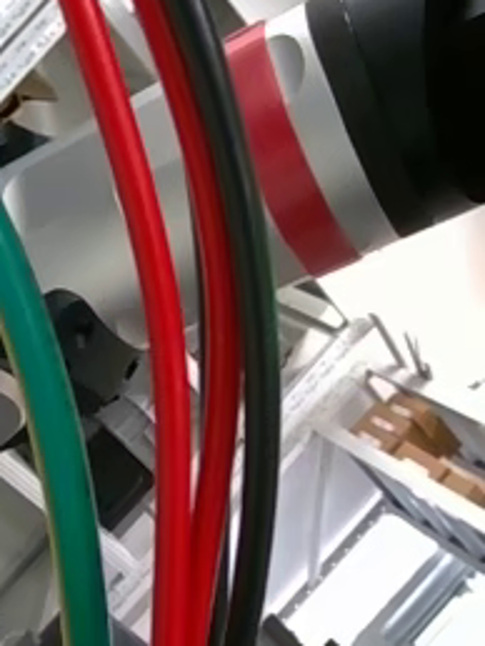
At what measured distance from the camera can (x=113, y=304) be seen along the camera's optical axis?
0.36 meters

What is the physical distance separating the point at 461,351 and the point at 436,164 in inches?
117.20

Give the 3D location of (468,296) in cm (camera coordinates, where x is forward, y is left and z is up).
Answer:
(340.5, -74.5, 7.4)

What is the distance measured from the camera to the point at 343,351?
11.258 ft

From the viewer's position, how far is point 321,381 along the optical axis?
3.41 metres

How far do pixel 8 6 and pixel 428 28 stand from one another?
2217mm

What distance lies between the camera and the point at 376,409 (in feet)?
10.90

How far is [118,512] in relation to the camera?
9.061 feet

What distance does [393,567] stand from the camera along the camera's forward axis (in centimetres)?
318.3

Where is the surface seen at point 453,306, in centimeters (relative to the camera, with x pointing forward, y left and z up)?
(339.6, -69.5, 4.2)

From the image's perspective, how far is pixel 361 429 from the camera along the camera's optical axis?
3.36m

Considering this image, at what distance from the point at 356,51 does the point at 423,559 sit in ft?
9.81

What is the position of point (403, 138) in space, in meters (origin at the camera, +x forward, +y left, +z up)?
(0.326, -0.050, 0.056)

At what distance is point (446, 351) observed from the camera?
10.697 ft

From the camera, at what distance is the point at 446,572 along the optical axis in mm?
3074
